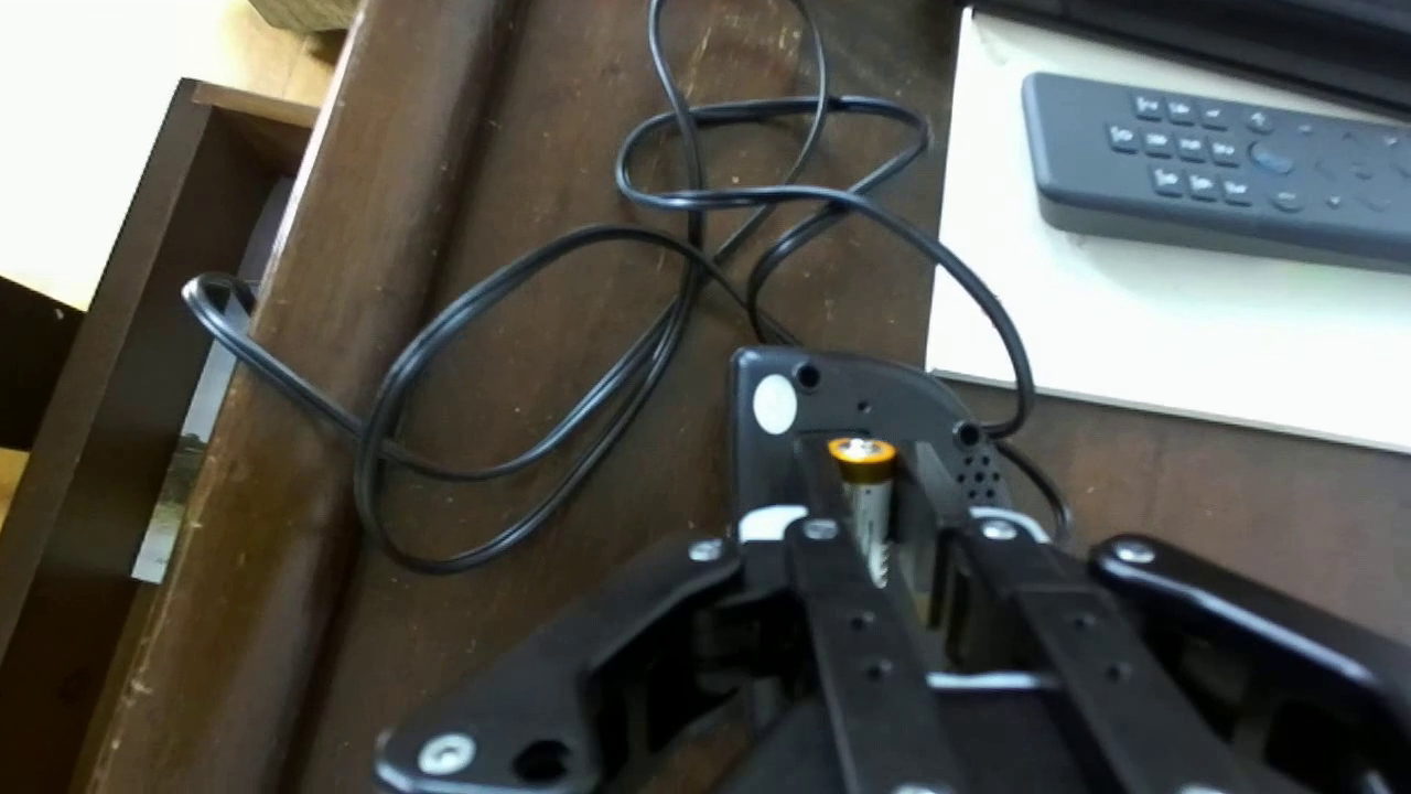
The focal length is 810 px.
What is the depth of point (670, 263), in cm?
23.1
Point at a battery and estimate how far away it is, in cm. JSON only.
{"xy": [864, 455], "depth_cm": 16.3}
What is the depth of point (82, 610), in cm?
35.9
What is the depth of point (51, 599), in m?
0.34
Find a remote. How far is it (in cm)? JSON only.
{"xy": [1197, 172], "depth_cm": 20.7}
